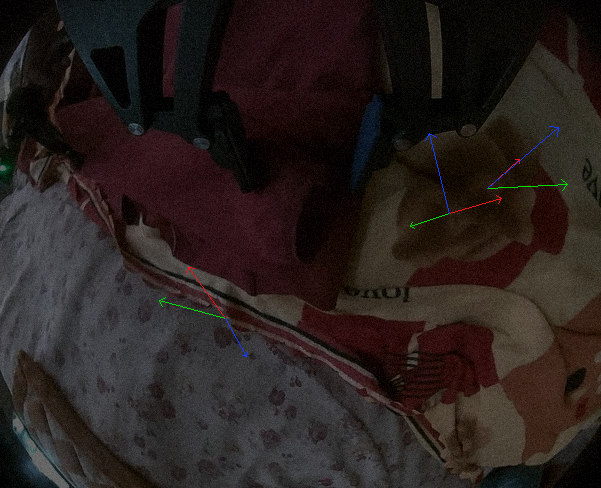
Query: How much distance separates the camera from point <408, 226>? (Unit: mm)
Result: Approx. 129 mm.
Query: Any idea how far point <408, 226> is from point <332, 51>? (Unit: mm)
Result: Approx. 106 mm.
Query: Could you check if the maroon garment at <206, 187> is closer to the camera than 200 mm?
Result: Yes.
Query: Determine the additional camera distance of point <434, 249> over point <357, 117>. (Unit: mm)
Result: Approx. 37 mm.
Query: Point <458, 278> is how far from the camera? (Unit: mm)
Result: Approx. 149 mm.
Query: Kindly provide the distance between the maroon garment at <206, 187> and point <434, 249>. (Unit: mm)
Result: Approx. 156 mm.
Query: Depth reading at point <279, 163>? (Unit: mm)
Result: Approx. 105 mm.
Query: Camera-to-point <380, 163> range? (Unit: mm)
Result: Approx. 90 mm.
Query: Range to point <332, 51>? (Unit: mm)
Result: Approx. 84 mm.
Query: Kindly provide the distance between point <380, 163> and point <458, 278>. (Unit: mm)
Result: Approx. 122 mm.
